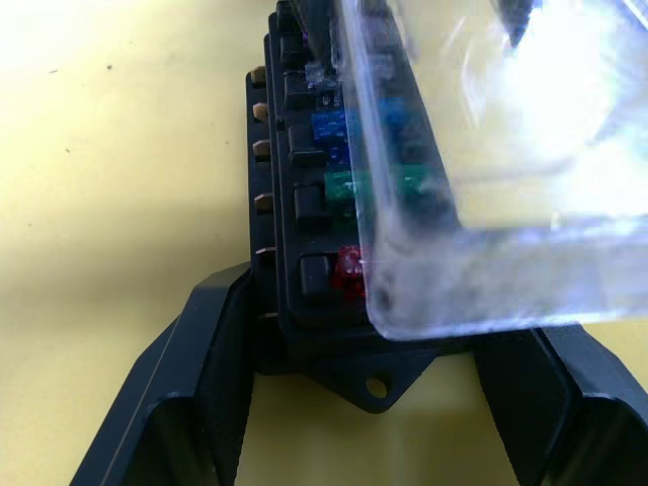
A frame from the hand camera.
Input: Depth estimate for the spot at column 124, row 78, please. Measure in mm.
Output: 147 mm
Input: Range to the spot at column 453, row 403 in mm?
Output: 87 mm
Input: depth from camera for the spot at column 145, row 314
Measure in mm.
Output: 98 mm
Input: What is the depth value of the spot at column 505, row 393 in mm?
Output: 73 mm
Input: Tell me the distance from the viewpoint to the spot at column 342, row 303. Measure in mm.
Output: 69 mm
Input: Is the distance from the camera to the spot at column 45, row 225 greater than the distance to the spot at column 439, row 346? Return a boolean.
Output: True
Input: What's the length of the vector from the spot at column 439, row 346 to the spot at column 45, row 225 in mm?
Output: 110 mm
